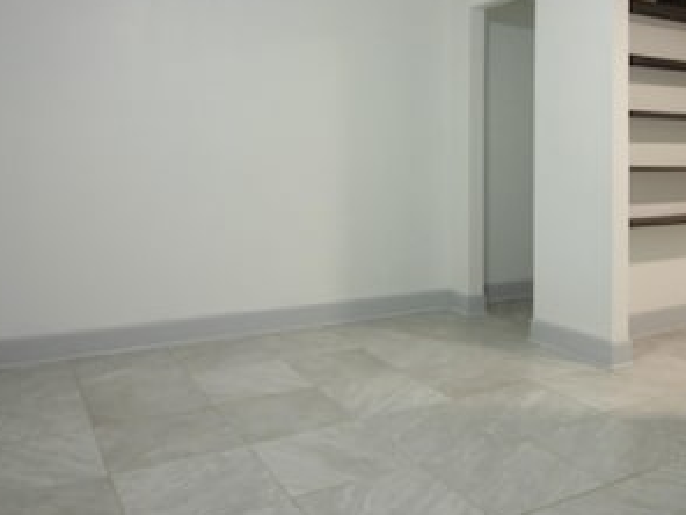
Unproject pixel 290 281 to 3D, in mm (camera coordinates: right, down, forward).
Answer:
(-329, 147, 4817)

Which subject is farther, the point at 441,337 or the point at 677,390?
the point at 441,337

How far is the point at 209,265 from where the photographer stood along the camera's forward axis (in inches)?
180

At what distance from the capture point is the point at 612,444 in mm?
2770

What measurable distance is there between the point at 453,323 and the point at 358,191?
1200 millimetres

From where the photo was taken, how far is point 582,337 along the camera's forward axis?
390 cm

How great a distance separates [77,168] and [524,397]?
291 cm

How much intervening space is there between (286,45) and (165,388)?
2355mm

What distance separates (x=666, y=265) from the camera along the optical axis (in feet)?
14.6

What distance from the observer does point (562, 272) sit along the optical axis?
13.2 feet

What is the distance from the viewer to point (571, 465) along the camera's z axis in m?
2.62

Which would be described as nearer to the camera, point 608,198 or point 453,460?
point 453,460

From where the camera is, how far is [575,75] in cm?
373

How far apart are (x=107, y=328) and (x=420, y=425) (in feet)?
7.27

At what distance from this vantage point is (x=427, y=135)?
512 cm

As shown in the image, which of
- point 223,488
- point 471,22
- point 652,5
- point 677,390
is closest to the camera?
point 223,488

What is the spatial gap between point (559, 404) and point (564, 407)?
4 centimetres

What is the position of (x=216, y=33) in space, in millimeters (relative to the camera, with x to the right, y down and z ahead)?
(-810, -1487, 4386)

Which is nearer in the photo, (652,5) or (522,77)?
(652,5)

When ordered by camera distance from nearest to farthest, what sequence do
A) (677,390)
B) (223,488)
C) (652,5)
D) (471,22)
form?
(223,488) → (677,390) → (652,5) → (471,22)

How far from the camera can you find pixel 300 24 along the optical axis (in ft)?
15.1

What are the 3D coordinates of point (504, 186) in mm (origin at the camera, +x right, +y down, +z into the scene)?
(1403, -611, 5522)

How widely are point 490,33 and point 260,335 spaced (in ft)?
9.89
